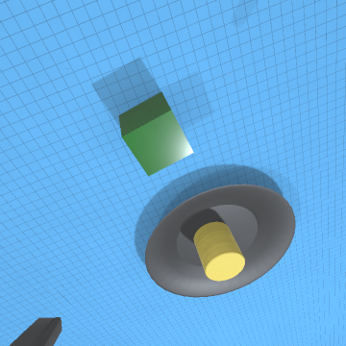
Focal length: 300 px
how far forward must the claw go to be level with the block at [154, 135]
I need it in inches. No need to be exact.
It's 5 in.

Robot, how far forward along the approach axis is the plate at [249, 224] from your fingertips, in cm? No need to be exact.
23 cm ahead.

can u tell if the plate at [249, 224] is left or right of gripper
Going by the photo, right.

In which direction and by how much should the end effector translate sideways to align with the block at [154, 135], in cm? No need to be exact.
About 3 cm left.

